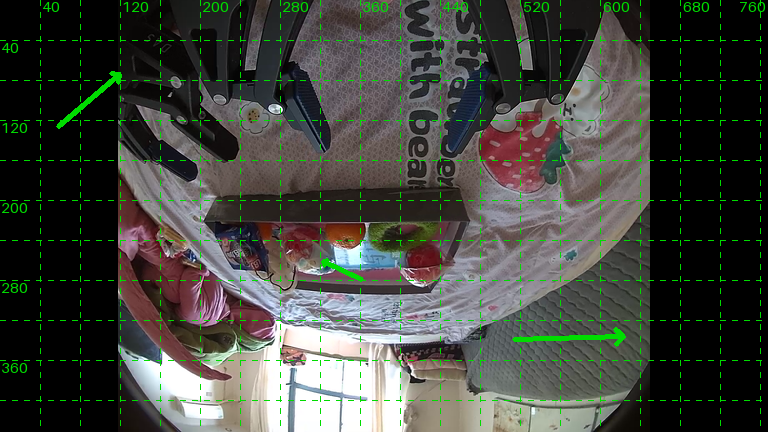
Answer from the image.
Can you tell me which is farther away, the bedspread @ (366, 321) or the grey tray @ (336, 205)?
bedspread
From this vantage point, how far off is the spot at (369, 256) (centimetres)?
28.5
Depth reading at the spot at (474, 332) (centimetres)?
103.0
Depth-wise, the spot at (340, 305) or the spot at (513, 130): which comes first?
spot at (513, 130)
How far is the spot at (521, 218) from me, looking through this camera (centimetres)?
21.9
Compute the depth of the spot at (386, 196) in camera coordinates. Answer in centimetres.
18.0
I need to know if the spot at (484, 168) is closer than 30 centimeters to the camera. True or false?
true
